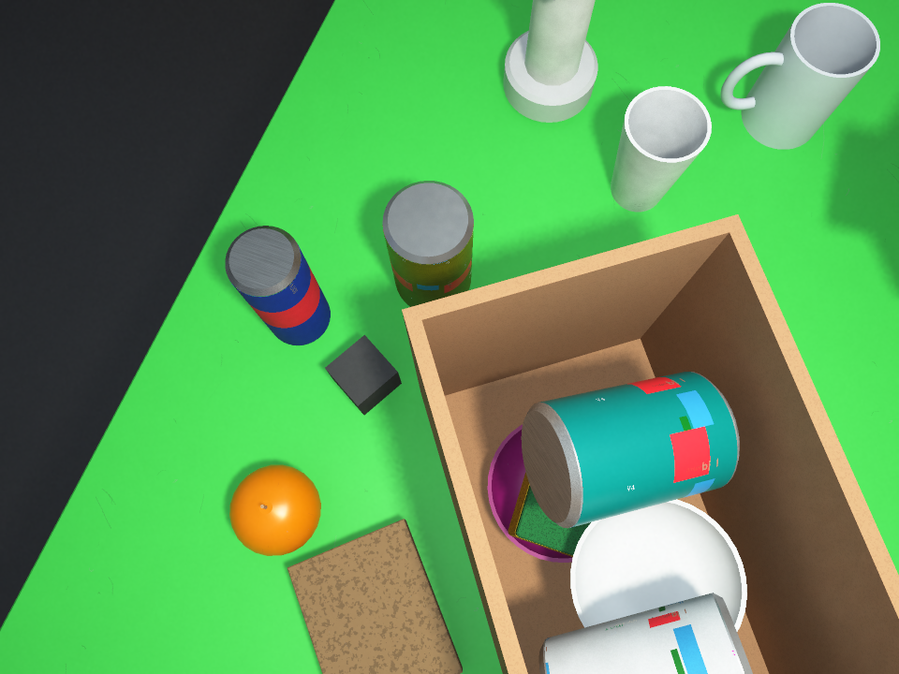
- As seen in the photo, which lies farther from the camera: pixel column 622, row 585 or the block at column 364, row 374?
- the block at column 364, row 374
- How far does the mug at column 797, row 84 lie from the point of view of this shot? Give it in mm. Roughly is fine. Spell it out.
- six hundred six millimetres
- what depth is the box at column 374, row 608 at
Give it in mm. Roughly is fine. Spell it out.
- five hundred fifty-two millimetres
- Can you see whether the cup at column 660, row 135 or pixel column 737, row 510 is farther from the camera?
- the cup at column 660, row 135
- Which is nearer to us in this shot, pixel column 374, row 399 or pixel column 274, row 275?
- pixel column 274, row 275
- So how far away from us is pixel column 362, row 357 in this picture? Give it in mm. Roughly is fine. Spell it out.
- five hundred ninety-two millimetres
- Tell me the distance from the viewpoint to pixel column 758, row 227. Give it in mm. Roughly is fine. Spell it out.
- six hundred sixty-four millimetres
- Give me the depth of pixel column 625, row 613. Give it in mm. Roughly is fine. Spell it out.
- five hundred millimetres
